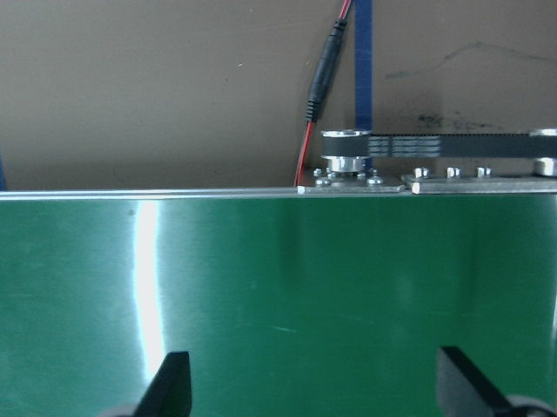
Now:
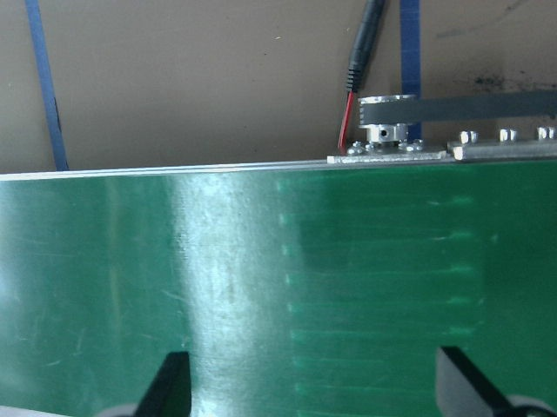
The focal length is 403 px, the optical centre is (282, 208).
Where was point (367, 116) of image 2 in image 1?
[330, 149]
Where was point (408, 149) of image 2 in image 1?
[370, 182]
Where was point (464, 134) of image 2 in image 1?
[418, 170]
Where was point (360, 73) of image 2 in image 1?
[319, 105]
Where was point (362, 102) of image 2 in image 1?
[324, 135]
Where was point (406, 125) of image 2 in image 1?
[363, 158]
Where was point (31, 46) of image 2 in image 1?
out of view
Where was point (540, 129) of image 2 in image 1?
[479, 169]
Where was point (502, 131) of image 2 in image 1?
[449, 169]
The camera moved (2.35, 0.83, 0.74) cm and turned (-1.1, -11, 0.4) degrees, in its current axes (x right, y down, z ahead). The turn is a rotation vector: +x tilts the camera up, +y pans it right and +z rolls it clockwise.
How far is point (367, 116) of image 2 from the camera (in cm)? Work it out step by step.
Match in image 1: (330, 149)
Lens distortion: small
With the camera's turn undone = (330, 149) rotated by (1.1, 11, -0.4) degrees = (411, 138)
Disparity in x = 411 - 367 = 44 px
Pixels from centre = 411 - 282 = 129 px
Depth = (focal length * move right - pixels from centre * move ahead) / disparity = (403 * 2.35 - 129 * 0.74) / 44 = (947.05 - 95.46) / 44 = 851.59 / 44 = 19.4 cm
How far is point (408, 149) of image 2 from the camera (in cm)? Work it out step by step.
Match in image 1: (370, 182)
Lens distortion: small
With the camera's turn undone = (370, 182) rotated by (1.1, 11, -0.4) degrees = (456, 171)
Disparity in x = 456 - 408 = 48 px
Pixels from centre = 456 - 282 = 174 px
Depth = (focal length * move right - pixels from centre * move ahead) / disparity = (403 * 2.35 - 174 * 0.74) / 48 = (947.05 - 128.76) / 48 = 818.29 / 48 = 17.0 cm
